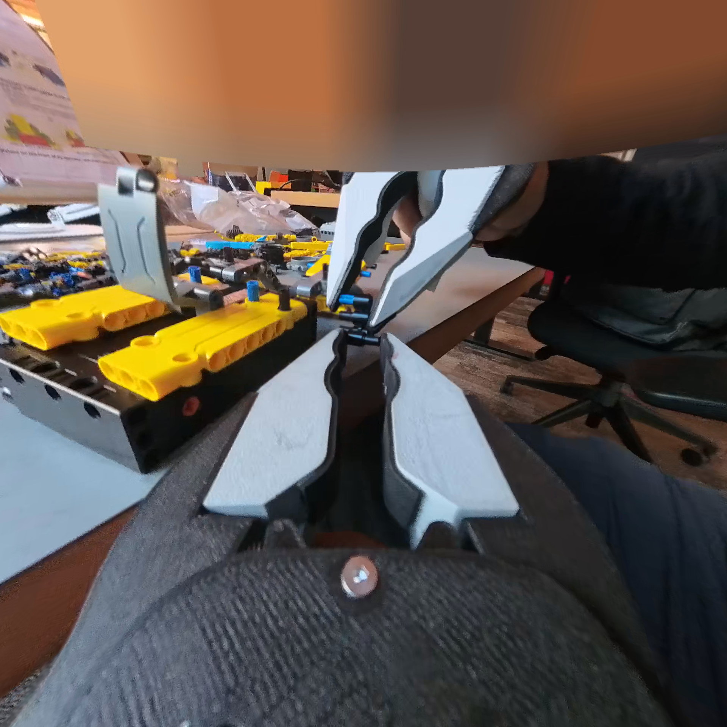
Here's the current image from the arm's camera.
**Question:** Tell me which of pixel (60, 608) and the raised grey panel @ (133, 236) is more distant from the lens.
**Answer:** the raised grey panel @ (133, 236)

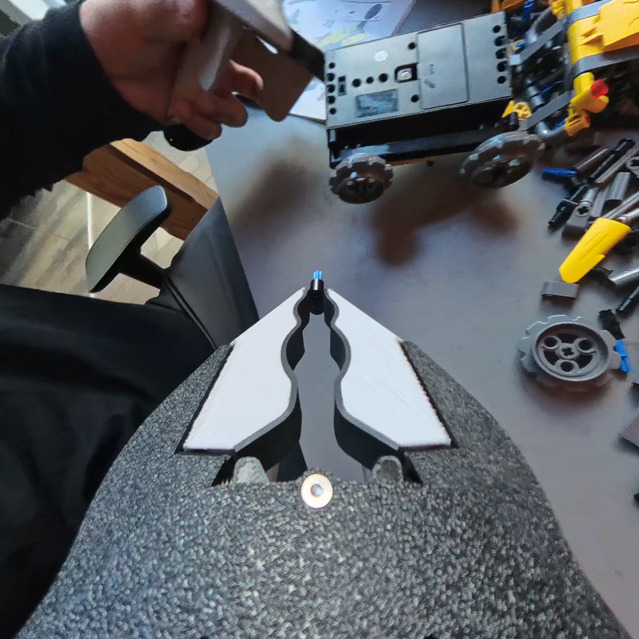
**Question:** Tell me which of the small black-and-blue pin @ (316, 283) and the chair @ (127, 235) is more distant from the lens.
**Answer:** the chair

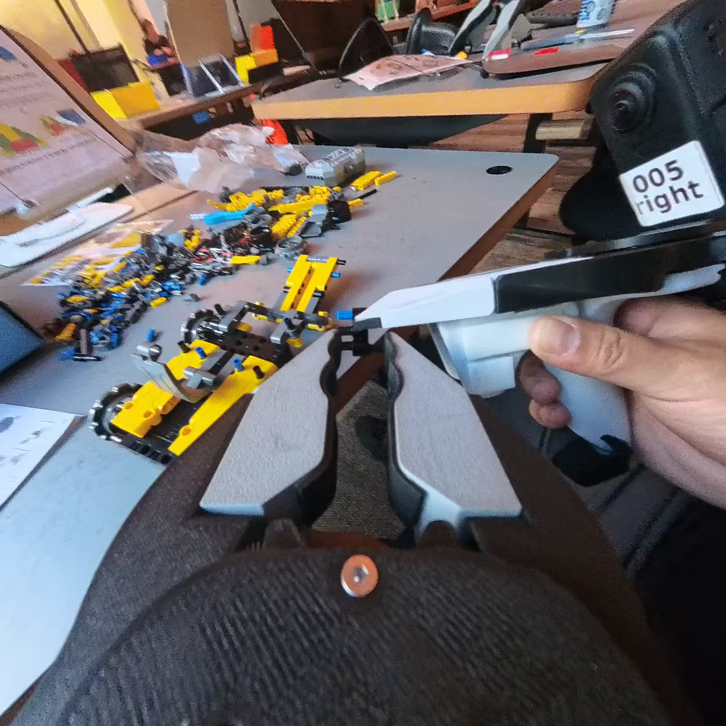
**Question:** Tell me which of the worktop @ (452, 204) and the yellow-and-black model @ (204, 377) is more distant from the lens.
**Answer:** the worktop

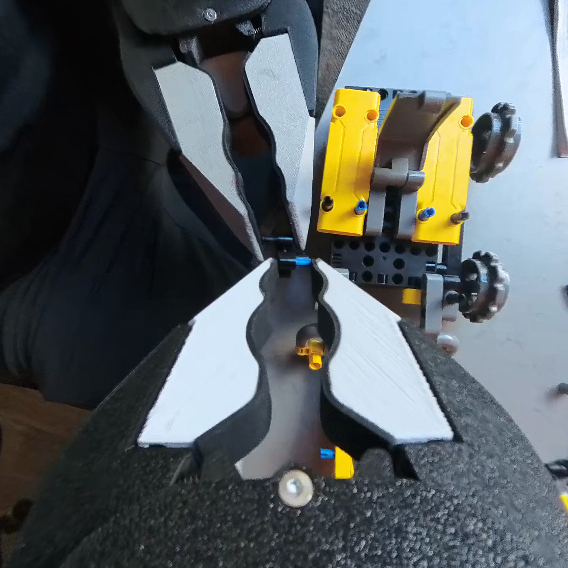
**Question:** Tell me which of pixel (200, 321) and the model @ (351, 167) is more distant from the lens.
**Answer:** the model @ (351, 167)

